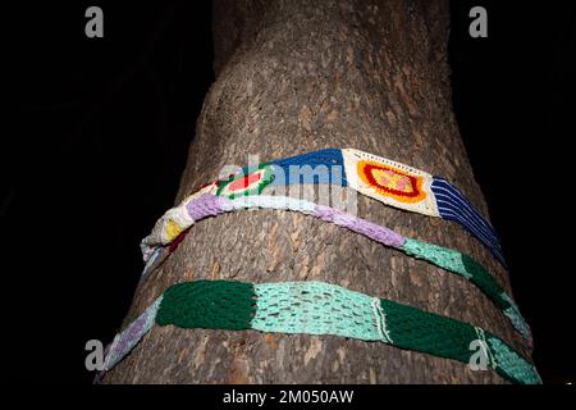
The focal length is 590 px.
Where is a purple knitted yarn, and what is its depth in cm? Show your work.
Location: (360, 226)
Opposite edges: (316, 209), (403, 244)
Span in the image = √((403 − 316)² + (244 − 209)²) = 94 px
Physical span ≈ 14.6 cm
Depth = focal length × physical span / span in the image = 590 × 14.6 / 94 = 91.6 cm
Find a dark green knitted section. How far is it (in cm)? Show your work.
Location: (208, 305)
Opposite edges: (160, 306), (255, 304)
Span in the image = √((255 − 160)² + (306 − 304)²) = 95 px
Physical span ≈ 13.7 cm
Depth = focal length × physical span / span in the image = 590 × 13.7 / 95 = 85.1 cm
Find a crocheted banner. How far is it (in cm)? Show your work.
Location: (318, 319)
Opposite edges: (149, 308), (533, 365)
Span in the image = √((533 − 149)² + (365 − 308)²) = 388 px
Physical span ≈ 55.0 cm
Depth = focal length × physical span / span in the image = 590 × 55.0 / 388 = 83.6 cm
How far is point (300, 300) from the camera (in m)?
0.83
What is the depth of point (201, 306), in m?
0.85
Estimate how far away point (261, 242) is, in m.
0.92
